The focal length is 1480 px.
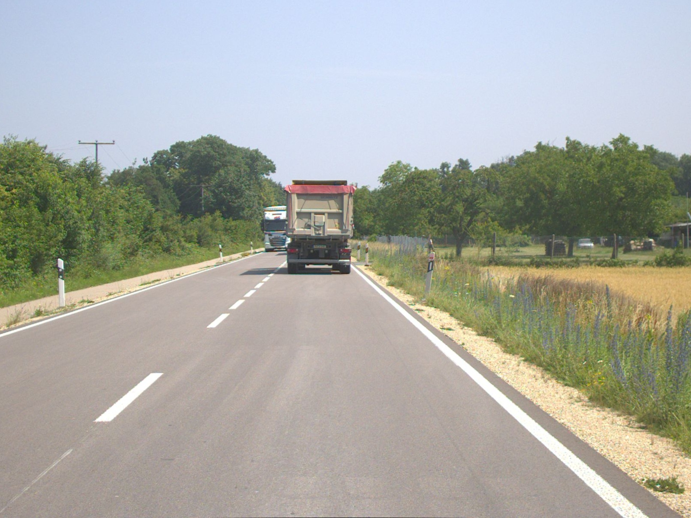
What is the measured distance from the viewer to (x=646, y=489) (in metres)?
8.96

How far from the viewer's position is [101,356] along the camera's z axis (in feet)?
62.3

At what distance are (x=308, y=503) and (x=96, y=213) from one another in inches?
1902

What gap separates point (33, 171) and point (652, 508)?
6279 centimetres

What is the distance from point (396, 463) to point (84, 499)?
2342 millimetres

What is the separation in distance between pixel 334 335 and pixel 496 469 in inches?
493

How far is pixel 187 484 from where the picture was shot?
9013 millimetres

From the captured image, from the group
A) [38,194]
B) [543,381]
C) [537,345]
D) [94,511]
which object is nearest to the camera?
[94,511]

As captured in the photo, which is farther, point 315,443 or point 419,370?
point 419,370

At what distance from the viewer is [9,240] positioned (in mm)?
42459

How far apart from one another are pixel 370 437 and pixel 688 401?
2769 millimetres

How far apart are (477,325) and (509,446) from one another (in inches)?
607

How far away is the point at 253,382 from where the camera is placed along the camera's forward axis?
15233mm

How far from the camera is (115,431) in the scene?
11.4 metres

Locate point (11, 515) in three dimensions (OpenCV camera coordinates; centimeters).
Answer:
(-181, 138, 800)

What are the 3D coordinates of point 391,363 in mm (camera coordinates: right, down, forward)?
(548, 1225, 17490)

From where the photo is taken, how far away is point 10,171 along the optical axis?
224ft

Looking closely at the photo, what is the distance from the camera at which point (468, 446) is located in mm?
10784

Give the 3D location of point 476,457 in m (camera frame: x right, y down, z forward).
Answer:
(0.91, 1.37, 10.31)

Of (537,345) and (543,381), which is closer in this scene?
(543,381)

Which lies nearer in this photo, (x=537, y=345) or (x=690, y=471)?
(x=690, y=471)

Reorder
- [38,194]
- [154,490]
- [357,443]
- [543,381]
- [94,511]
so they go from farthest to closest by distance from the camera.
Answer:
[38,194]
[543,381]
[357,443]
[154,490]
[94,511]

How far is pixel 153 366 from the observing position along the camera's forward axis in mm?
17047
